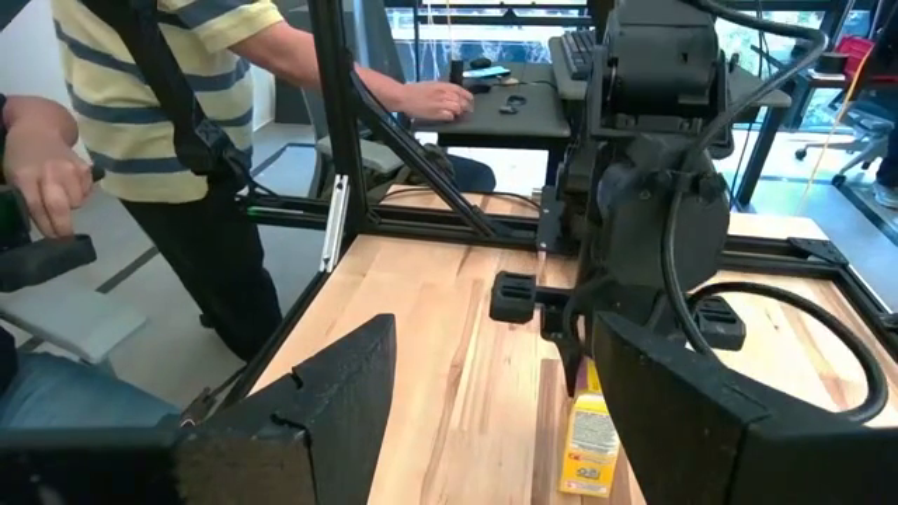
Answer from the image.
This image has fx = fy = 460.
### Work out how far the gripper fingertips are from the yellow box seen at <591, 441>. Answer in centimeters.
29.1 cm

